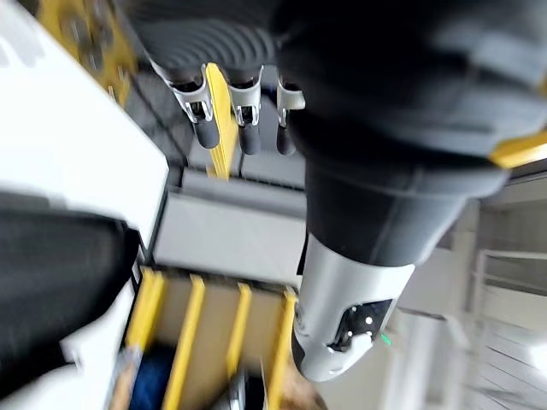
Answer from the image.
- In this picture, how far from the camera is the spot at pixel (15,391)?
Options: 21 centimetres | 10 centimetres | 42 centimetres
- 21 centimetres
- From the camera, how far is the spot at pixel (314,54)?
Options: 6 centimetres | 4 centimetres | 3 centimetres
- 6 centimetres
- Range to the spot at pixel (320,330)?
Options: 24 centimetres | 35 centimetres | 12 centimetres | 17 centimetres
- 12 centimetres
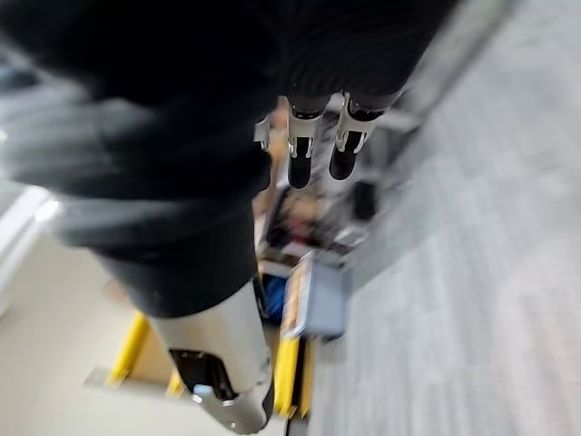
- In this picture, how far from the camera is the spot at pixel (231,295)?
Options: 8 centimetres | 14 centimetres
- 8 centimetres
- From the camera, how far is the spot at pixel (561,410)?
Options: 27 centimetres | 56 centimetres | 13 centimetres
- 56 centimetres
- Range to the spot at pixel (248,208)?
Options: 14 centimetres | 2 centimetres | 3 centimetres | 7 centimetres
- 7 centimetres
